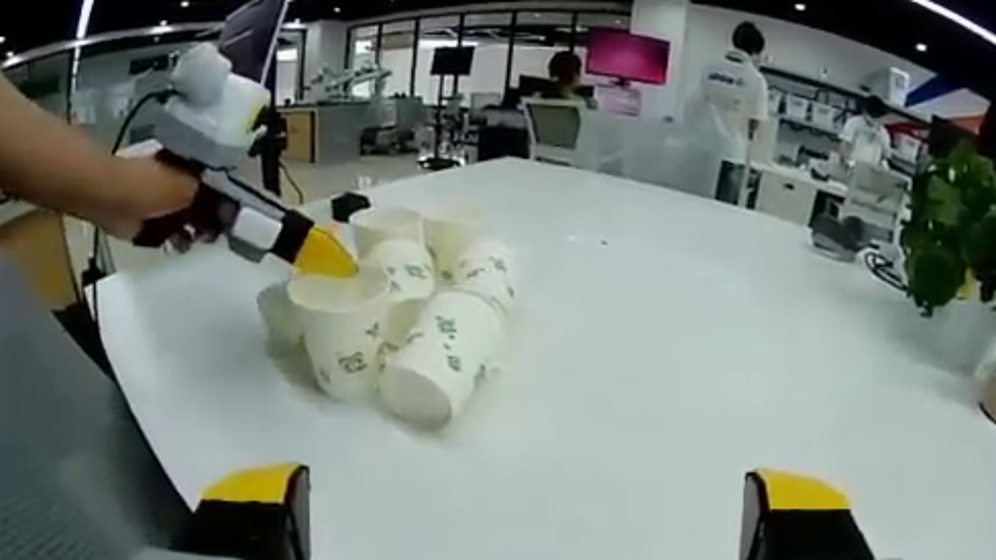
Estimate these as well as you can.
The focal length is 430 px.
The actual length of the cup seen at (436, 369) is close to 0.101 meters.
The cup seen at (436, 369) is approximately 0.054 meters in width.
In this image, the depth of the cup seen at (436, 369) is roughly 0.255 meters.
